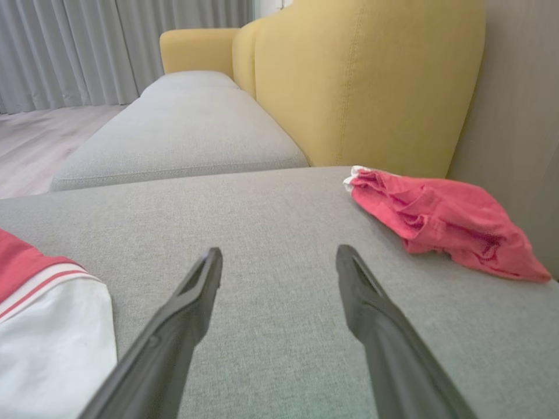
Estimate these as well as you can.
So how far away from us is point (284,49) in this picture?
35.7 inches
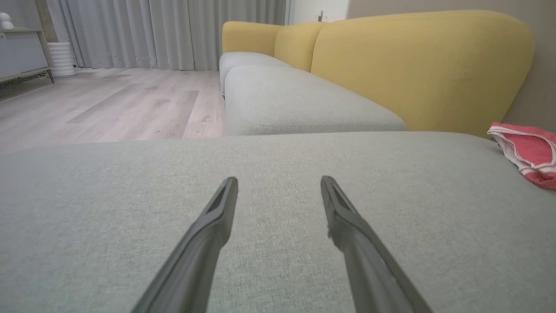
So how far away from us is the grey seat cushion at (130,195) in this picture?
8.6 inches
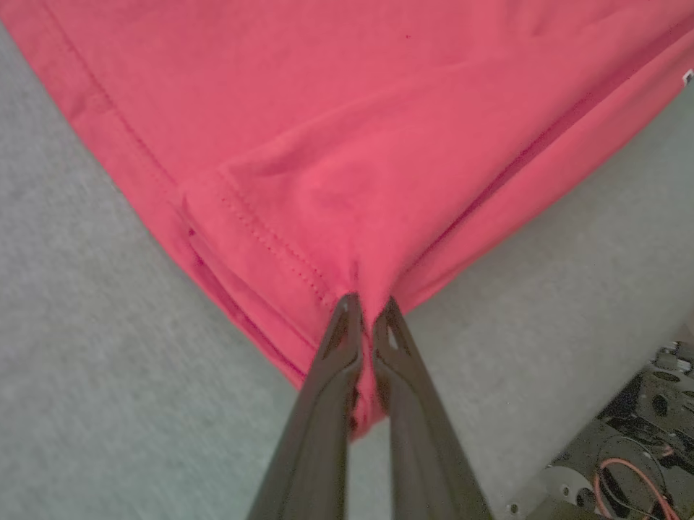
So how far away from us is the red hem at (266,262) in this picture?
4.7 inches
